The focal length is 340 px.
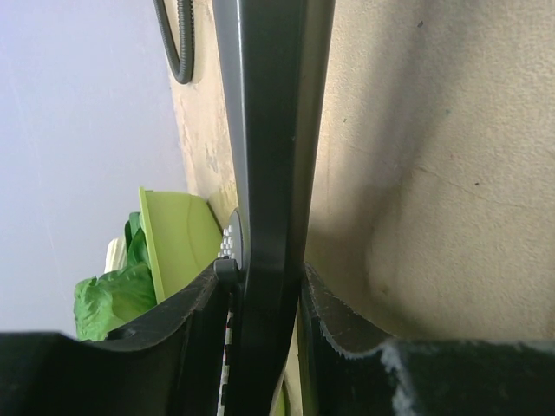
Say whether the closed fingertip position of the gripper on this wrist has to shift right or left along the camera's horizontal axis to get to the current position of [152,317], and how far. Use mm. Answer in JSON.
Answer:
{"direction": "left", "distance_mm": 24}

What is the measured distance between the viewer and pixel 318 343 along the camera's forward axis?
0.207 feet

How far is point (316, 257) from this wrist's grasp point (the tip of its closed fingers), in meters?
0.035

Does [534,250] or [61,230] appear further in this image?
[61,230]

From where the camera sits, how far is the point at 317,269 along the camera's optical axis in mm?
175

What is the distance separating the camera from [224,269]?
0.391 ft

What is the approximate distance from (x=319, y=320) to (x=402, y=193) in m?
0.050

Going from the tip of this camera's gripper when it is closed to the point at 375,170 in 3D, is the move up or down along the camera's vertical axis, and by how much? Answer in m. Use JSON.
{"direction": "up", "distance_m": 0.039}

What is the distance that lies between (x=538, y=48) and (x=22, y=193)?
0.659m

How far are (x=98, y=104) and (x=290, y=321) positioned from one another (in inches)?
23.11

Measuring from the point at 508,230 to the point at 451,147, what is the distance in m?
0.025

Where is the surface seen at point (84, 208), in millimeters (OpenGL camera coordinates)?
(-336, 4, -567)

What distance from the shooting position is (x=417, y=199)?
0.102 metres

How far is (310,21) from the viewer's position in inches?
2.47

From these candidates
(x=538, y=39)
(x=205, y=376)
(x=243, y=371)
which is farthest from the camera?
(x=243, y=371)

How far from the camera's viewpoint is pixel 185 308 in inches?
3.48

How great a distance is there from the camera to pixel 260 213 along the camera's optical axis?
0.089 metres

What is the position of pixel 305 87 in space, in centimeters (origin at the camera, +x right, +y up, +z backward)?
(0.5, 2.5, -7.0)

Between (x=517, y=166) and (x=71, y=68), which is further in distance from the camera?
(x=71, y=68)

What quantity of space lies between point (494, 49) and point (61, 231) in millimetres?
642

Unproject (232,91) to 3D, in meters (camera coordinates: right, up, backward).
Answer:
(-0.011, 0.026, -0.073)

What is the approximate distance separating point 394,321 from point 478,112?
7.7 centimetres

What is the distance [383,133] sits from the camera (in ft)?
0.363

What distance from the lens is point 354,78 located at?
0.394ft

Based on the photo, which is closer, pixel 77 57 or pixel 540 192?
pixel 540 192

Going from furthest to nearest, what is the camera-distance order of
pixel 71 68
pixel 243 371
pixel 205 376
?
pixel 71 68, pixel 243 371, pixel 205 376

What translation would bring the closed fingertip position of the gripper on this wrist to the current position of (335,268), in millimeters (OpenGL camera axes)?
(32, -2, -9)
